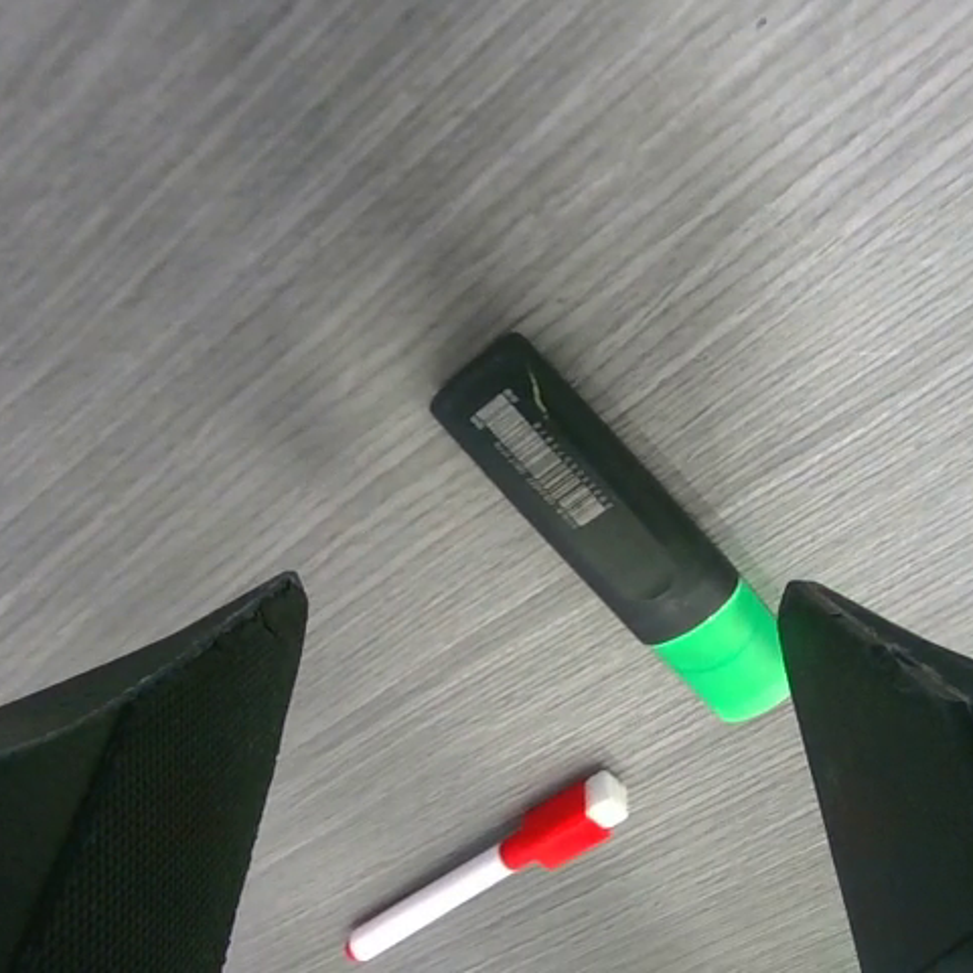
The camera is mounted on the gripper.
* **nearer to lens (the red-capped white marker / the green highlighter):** The green highlighter.
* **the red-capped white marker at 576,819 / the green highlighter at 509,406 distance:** 12 centimetres.
